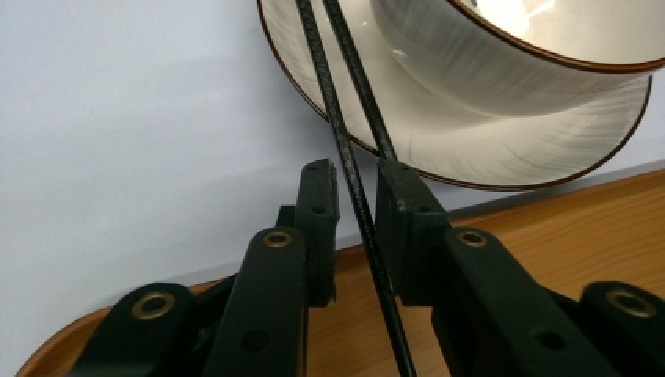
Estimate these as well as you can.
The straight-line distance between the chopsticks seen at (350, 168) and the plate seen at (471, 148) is 7.7 centimeters.
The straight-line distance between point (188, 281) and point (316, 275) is 7.0 centimeters.
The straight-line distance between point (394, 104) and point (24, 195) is 15.3 centimeters.
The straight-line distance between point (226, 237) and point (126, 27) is 11.0 centimeters.
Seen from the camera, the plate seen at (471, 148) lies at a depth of 15.1 centimeters.
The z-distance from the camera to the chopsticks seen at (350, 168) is 10.0 centimeters.
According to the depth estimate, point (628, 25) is 12.5 centimeters from the camera.
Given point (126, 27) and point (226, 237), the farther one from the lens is point (126, 27).
